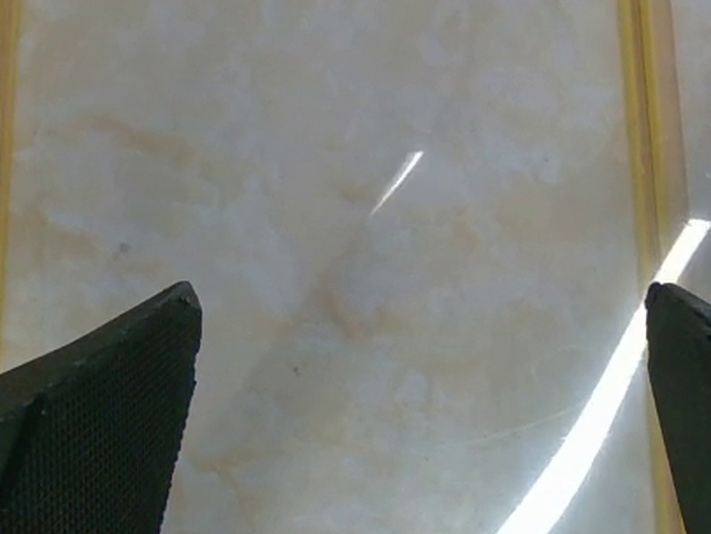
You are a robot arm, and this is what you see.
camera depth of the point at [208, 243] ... 33.6 centimeters.
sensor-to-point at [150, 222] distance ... 33.0 centimeters.
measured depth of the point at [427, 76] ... 36.6 centimeters.
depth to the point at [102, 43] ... 33.2 centimeters.
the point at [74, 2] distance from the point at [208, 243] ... 11.9 centimeters.
